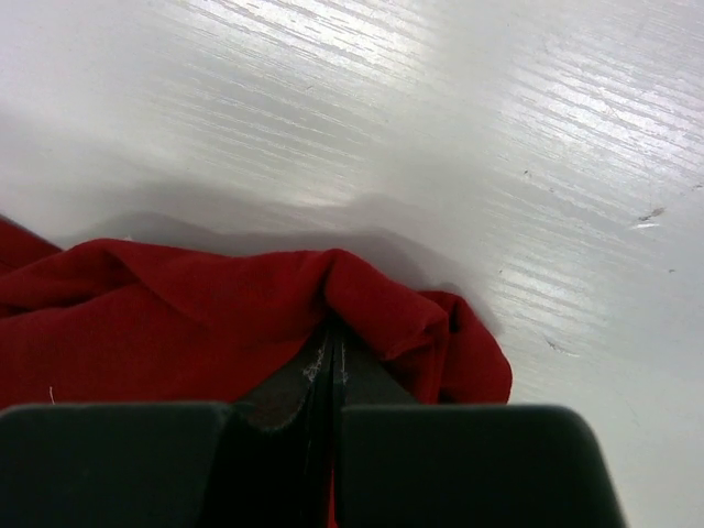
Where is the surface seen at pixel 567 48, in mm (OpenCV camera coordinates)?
(52, -53, 105)

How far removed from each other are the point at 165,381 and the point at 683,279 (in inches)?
6.28

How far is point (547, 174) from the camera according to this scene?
11.9cm

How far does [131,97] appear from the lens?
133mm

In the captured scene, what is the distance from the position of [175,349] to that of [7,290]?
6.9 cm

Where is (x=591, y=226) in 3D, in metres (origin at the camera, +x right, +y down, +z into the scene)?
(0.067, -0.012, 0.123)

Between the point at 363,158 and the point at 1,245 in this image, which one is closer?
the point at 363,158

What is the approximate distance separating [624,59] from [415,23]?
0.051 meters

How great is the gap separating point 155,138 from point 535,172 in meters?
0.115

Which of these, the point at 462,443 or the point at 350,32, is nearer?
the point at 462,443

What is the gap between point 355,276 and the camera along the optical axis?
11.6 centimetres

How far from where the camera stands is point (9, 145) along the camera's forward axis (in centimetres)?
14.9

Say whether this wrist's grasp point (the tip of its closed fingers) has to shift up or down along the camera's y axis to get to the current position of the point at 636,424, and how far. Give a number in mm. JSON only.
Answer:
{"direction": "down", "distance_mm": 36}

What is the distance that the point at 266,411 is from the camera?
72 millimetres

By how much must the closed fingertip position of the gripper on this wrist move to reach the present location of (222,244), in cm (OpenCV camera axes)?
(-4.1, -2.7, 0.2)

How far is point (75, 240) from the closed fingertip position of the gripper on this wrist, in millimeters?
105

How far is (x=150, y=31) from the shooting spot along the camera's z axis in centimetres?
12.2

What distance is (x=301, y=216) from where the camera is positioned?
14.0 cm

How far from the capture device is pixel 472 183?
0.124 meters

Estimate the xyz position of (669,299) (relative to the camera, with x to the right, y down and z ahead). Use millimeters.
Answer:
(94, 10, 128)

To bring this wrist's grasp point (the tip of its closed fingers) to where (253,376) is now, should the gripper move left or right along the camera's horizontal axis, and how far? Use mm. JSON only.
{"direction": "left", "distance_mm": 27}

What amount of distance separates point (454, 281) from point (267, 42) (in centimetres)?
8.9

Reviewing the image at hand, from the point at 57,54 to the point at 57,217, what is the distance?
0.058m

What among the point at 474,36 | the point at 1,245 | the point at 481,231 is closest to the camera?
the point at 474,36

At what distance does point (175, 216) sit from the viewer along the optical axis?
0.490 feet

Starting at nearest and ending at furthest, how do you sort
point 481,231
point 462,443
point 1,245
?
point 462,443 → point 481,231 → point 1,245

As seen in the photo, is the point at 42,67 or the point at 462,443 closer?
the point at 462,443
